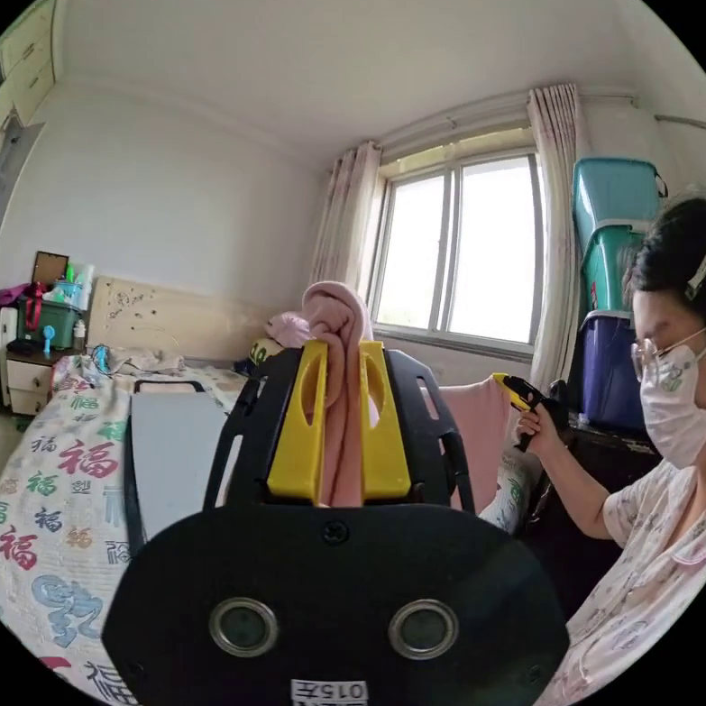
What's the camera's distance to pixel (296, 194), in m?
It's roughly 3.640 m from the lens.
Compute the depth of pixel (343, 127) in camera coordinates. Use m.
Close to 2.773 m.
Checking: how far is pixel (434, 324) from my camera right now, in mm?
Maybe 2890 mm.
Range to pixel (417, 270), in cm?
Around 314.2 cm.
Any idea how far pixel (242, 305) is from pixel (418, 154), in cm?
Somewhere around 330.5 cm.
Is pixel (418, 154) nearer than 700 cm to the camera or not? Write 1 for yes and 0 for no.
1
